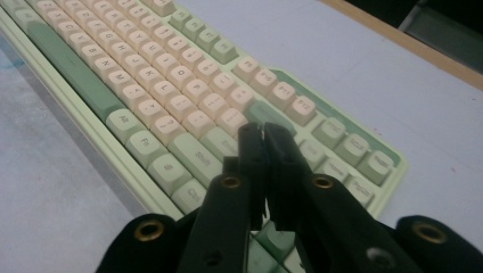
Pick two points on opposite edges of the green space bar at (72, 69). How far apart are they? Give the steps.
Actual size ≈ 1.8 cm
Edges: (64, 77), (82, 61)
Apparent size = √((82 − 64)² + (77 − 61)²) = 24 px
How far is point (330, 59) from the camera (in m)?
0.296
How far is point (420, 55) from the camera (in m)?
0.349
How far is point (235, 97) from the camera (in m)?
0.183
